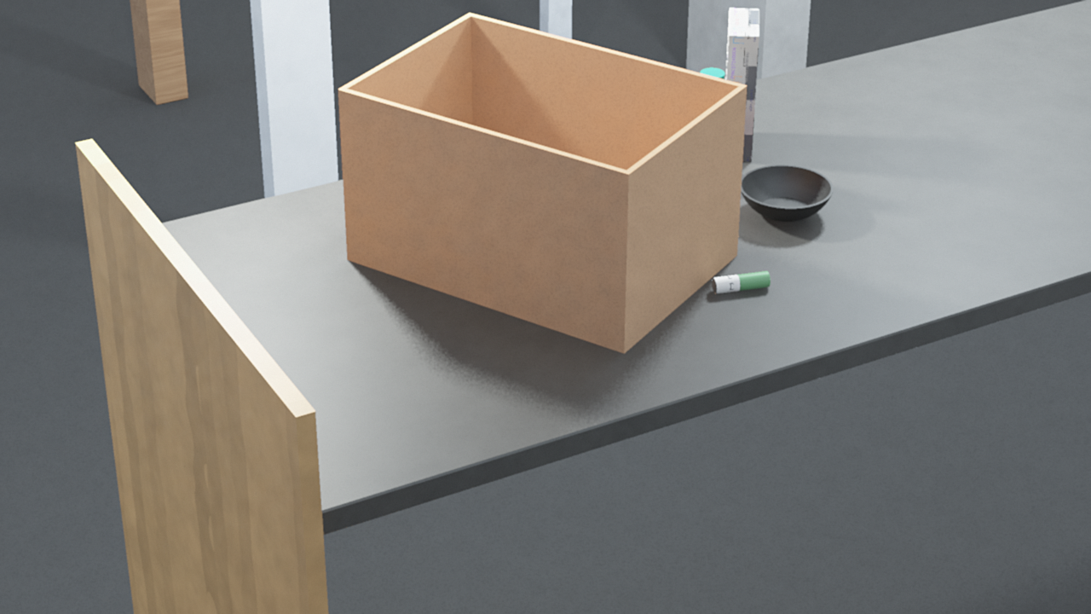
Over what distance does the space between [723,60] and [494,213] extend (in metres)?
2.66

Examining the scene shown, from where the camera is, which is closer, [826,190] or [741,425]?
[826,190]

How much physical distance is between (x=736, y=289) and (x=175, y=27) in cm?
270.6

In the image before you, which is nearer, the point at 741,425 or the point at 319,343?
the point at 319,343

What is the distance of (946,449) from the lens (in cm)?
370.6

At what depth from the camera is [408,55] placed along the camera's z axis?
2.46 m

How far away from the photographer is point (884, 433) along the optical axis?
3.75 meters

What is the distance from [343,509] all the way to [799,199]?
31.95 inches

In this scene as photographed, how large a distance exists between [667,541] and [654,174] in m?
1.34

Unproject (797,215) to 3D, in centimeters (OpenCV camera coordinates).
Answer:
(30.2, -11.0, 253.4)

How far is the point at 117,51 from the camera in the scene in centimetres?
515.7

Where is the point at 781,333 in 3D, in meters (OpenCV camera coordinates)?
(0.262, 0.029, 2.346)

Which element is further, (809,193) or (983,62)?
(983,62)

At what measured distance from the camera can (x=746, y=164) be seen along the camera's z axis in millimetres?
2699

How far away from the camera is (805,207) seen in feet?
8.29

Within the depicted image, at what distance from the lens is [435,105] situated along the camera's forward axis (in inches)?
100.04

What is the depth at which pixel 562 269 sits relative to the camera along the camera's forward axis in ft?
7.56
